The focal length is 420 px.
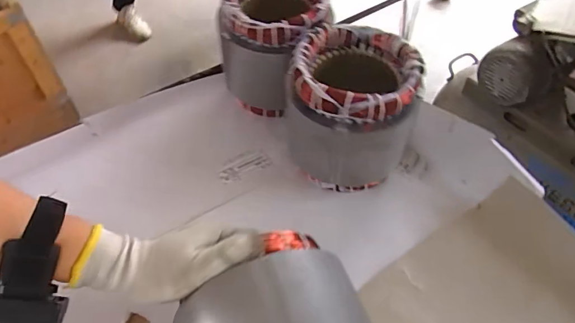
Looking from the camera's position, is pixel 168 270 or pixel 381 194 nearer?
pixel 168 270

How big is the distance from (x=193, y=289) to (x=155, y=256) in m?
0.042

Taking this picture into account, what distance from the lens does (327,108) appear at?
45.0cm

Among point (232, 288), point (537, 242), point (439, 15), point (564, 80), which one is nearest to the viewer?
point (232, 288)

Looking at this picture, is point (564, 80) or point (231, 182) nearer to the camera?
point (231, 182)

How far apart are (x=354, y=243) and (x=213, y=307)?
0.224m

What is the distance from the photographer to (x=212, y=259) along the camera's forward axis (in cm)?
32.6

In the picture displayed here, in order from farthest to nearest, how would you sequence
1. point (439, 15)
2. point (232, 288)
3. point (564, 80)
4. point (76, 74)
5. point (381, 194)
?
1. point (439, 15)
2. point (76, 74)
3. point (564, 80)
4. point (381, 194)
5. point (232, 288)

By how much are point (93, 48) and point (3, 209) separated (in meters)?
2.197

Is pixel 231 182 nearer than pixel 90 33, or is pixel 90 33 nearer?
pixel 231 182

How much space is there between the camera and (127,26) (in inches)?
90.11

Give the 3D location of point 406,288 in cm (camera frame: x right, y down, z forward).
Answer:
(13.1, 13.9, 46.7)

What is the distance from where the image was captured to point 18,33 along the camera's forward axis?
149.1 centimetres

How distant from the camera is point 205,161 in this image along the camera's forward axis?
602 millimetres

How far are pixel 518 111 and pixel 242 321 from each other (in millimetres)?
1170

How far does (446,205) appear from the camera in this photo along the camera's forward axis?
0.525 m

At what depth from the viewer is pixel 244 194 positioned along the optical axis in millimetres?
562

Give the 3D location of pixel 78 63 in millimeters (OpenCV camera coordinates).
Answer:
(-1105, -518, 2241)

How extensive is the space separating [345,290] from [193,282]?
0.119 metres

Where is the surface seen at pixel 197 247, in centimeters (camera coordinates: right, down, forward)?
(-7.1, 6.8, 33.4)

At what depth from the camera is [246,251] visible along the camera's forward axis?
0.327 m

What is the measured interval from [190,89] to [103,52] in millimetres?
1823

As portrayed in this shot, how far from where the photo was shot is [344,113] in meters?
0.447
